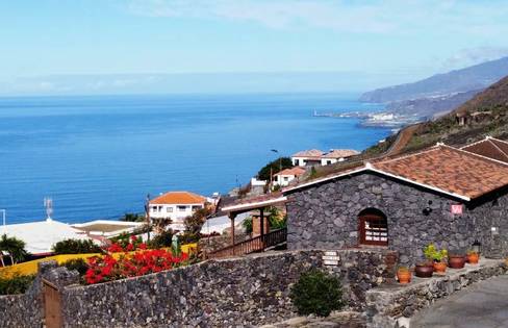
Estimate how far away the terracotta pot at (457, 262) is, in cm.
1566.4
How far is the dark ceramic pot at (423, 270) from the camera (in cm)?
1460.9
